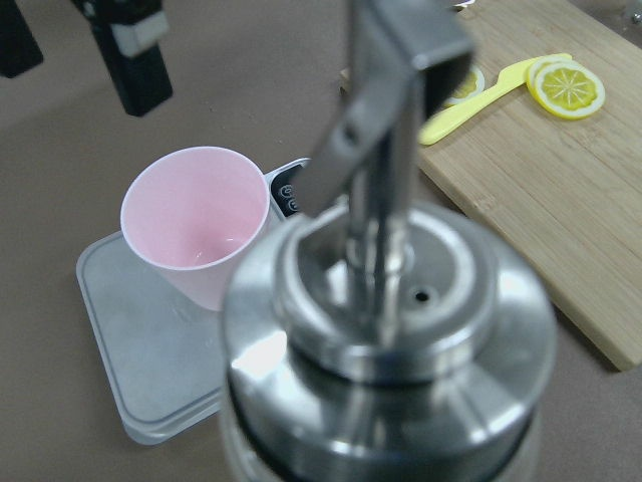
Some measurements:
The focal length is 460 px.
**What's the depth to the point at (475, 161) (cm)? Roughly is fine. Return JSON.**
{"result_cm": 37}

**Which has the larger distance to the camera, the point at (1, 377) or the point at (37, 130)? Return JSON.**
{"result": "point at (37, 130)"}

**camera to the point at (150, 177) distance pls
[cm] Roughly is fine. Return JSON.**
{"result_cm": 25}

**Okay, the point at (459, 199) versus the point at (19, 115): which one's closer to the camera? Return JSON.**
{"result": "point at (459, 199)"}

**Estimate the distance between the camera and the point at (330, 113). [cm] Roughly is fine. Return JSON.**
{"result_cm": 43}

